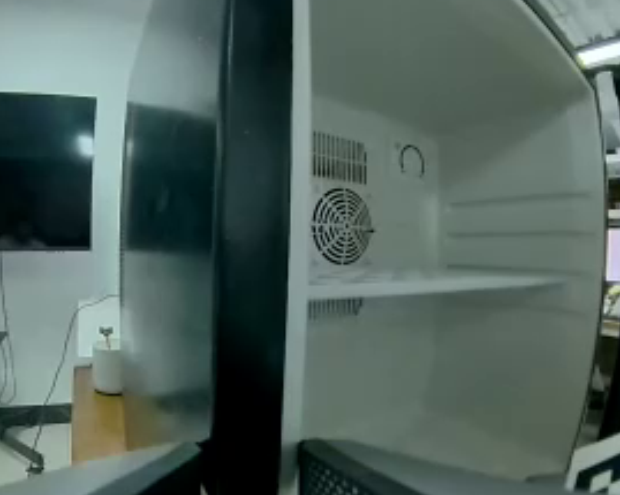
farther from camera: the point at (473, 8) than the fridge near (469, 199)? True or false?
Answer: False.
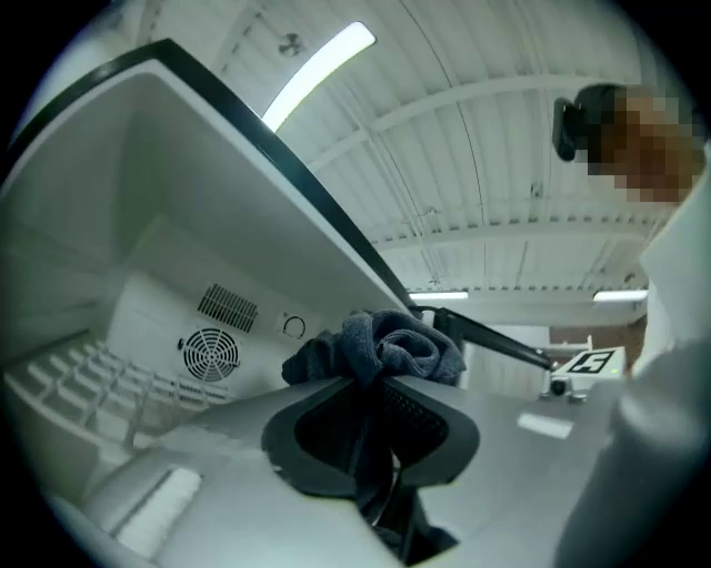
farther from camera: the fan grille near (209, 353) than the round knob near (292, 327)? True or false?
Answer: False.
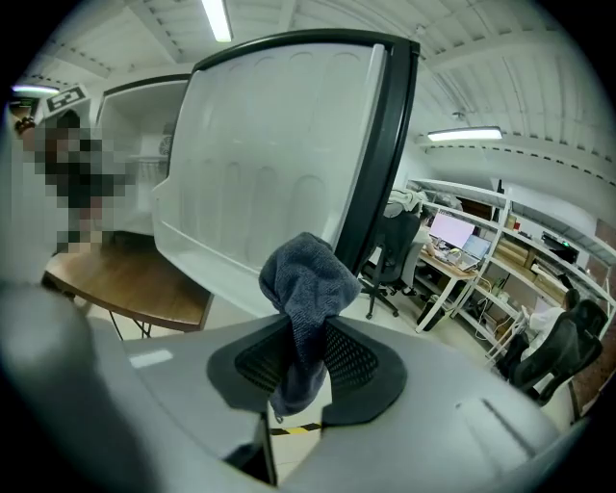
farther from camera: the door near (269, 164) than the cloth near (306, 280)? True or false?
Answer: True.
